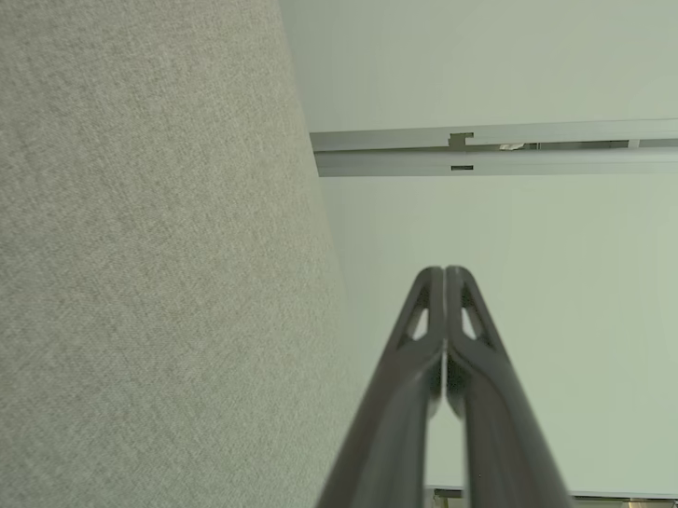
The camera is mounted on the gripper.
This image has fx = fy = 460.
Q: how far the surface at [82, 112] from the surface at [250, 141]
A: 11.5 cm or so.
Q: Along the viewing direction, how far away is the surface at [82, 112]?
A: 17.7 cm or so.
Q: Tell me which of the surface at [527, 146] and the surface at [250, 141] sits nearer to the lens.
A: It's the surface at [250, 141].
Q: The surface at [75, 113]: less than 43 cm from camera?
A: yes
